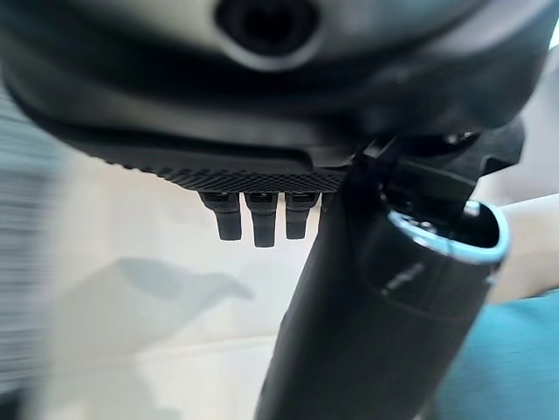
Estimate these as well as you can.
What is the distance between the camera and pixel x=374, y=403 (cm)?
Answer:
7.8 cm
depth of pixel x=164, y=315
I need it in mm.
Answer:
212 mm
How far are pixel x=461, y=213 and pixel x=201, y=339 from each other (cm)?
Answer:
21.1 cm
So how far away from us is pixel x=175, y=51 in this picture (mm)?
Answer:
48 mm
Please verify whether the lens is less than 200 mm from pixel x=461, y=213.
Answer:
yes
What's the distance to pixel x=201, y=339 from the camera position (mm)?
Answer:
215 mm
